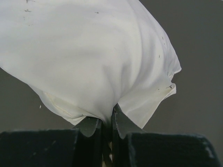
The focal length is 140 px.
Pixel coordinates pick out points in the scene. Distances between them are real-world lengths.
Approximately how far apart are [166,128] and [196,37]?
332 millimetres

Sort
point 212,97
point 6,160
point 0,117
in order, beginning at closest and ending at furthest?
point 6,160 → point 0,117 → point 212,97

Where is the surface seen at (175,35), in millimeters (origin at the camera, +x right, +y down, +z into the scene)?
(216, -166, 455)

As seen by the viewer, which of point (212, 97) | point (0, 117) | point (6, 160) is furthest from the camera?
point (212, 97)

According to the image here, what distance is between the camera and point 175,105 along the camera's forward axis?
0.406m

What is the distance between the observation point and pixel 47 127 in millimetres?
342

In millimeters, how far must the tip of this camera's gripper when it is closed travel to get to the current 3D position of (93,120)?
60

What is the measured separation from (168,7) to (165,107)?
0.350 m

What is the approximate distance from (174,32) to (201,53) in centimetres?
11.8

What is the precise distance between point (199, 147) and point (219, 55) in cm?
57.9

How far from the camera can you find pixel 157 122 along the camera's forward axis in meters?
0.388

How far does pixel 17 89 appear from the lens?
0.348 metres

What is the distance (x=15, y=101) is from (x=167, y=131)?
16.39 inches

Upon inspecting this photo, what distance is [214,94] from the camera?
0.438 metres

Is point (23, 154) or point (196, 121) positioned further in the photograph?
point (196, 121)

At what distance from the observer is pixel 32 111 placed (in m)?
0.344

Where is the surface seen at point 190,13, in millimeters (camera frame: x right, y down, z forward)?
(282, -254, 484)

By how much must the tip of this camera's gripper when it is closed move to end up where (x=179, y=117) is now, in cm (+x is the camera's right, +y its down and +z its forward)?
(20.5, 7.8, 25.2)

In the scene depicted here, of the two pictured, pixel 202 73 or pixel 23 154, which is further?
pixel 202 73

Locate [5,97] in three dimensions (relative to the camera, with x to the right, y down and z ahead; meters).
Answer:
(-0.267, 0.032, 0.340)

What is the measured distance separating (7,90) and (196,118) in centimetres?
53.3

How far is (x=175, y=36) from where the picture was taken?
0.454 metres

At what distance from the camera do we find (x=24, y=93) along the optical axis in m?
0.348

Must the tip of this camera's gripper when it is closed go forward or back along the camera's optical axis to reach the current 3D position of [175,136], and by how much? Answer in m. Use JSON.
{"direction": "back", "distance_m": 0.116}

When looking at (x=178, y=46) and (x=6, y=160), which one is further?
(x=178, y=46)

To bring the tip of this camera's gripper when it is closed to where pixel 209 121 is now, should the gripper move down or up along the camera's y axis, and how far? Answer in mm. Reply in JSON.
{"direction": "down", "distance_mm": 93}

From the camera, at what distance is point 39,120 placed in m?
0.342
